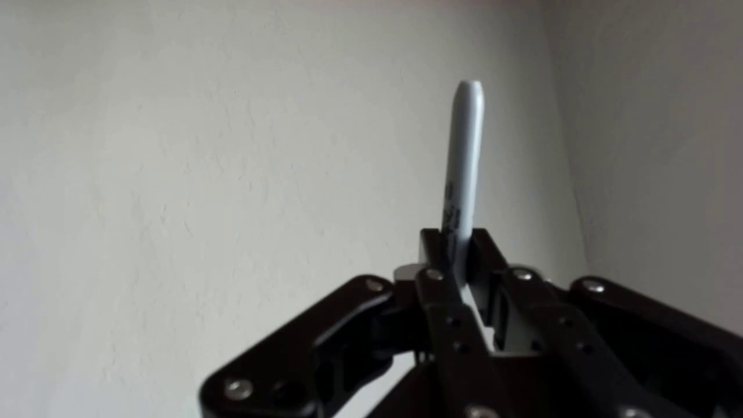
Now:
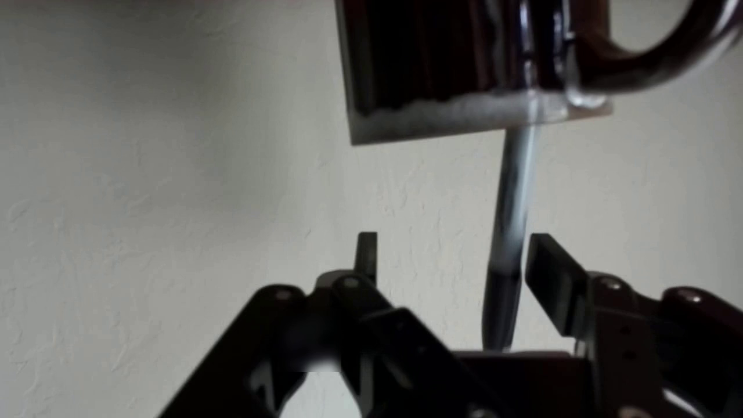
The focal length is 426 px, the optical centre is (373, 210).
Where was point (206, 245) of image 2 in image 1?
[47, 114]
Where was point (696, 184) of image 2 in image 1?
[439, 85]
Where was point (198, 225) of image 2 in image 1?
[38, 98]
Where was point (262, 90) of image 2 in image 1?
out of view
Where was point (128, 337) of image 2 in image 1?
out of view
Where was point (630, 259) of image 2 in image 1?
[402, 137]
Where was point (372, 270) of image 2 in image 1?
on the gripper
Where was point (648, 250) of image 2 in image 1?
[415, 131]
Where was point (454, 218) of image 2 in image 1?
[261, 102]
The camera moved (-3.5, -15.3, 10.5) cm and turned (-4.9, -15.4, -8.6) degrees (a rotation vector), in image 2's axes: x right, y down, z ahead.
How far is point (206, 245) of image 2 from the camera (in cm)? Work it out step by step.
Same point in image 1: (47, 114)
Lens distortion: small
With the camera's turn undone = (47, 114) rotated by (4.9, 15.4, 8.6) degrees = (212, 57)
Parallax in y = 57 - 245 = -188 px
Pixels from centre = 57 - 210 = -153 px
Depth = (focal length * move down - pixels from centre * move ahead) / parallax = (426 * (-15.3) - (-153) * 10.5) / (-188) = (-6517.8 - (-1606.5)) / (-188) = -4911.3 / (-188) = 26.1 cm
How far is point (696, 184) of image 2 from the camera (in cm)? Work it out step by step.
Same point in image 1: (439, 85)
Lens distortion: small
With the camera's turn undone = (439, 85) rotated by (4.9, 15.4, 8.6) degrees = (592, 53)
Parallax in y = 53 - 184 = -131 px
Pixels from centre = 53 - 210 = -157 px
Depth = (focal length * move down - pixels from centre * move ahead) / parallax = (426 * (-15.3) - (-157) * 10.5) / (-131) = (-6517.8 - (-1648.5)) / (-131) = -4869.3 / (-131) = 37.2 cm
